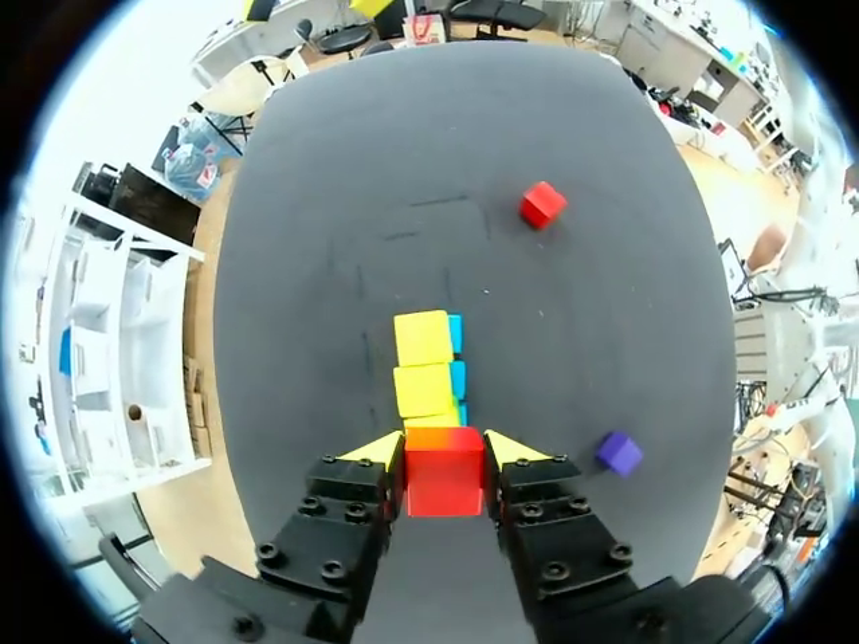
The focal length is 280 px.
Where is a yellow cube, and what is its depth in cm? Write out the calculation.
Location: (422, 334)
Edge pixels: (397, 342), (450, 334)
Size in the image = √((450 - 397)² + (342 - 334)²) = 54 px
Physical size ≈ 3.2 cm
Distance = focal length · physical size / size in the image = 280 · 3.2 / 54 = 16.6 cm
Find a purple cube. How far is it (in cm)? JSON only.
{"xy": [619, 452], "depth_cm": 20.1}
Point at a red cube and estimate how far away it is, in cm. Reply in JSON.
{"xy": [544, 201], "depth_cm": 22.8}
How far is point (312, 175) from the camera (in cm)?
28.6
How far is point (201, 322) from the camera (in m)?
1.052
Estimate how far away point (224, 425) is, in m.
0.260
